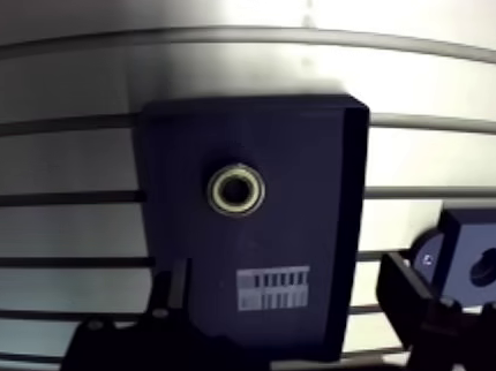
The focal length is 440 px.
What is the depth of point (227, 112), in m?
0.249
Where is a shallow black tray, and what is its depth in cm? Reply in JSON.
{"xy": [312, 161], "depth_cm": 26.4}
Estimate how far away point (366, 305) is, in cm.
33.1
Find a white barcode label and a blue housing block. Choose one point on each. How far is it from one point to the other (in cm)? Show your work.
White barcode label: at (273, 288), depth ≈ 30.6 cm
Blue housing block: at (485, 259), depth ≈ 29.9 cm
Difference in the image plane ≈ 17.3 cm
Depth difference = 30.6 - 29.9 = 0.7 cm
Total distance = √(difference in the image plane² + depth difference²) = √(17.3² + 0.7²) = 17.3 cm
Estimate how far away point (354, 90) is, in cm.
24.8
